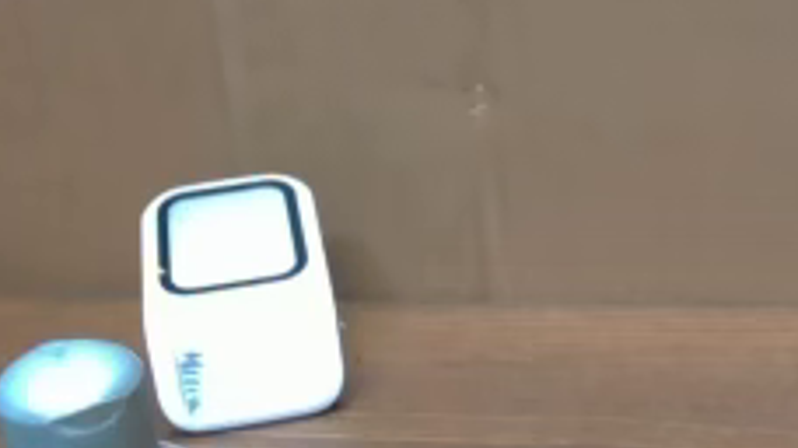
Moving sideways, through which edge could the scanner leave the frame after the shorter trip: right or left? Left
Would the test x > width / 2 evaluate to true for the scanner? No
